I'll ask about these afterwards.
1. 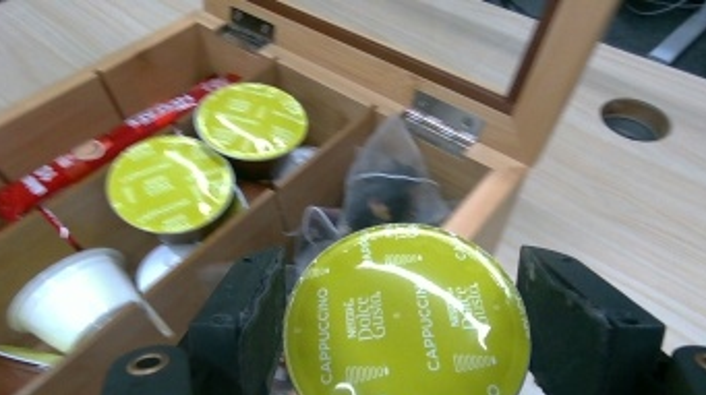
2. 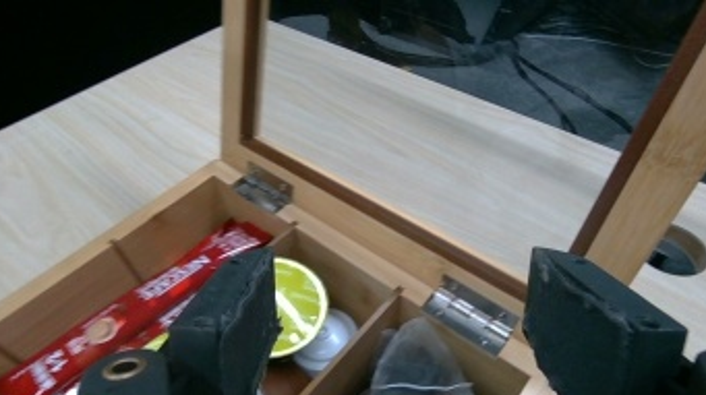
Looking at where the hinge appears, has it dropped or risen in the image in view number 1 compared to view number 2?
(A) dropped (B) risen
(B) risen
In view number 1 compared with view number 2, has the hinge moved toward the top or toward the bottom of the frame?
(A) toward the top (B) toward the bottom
(A) toward the top
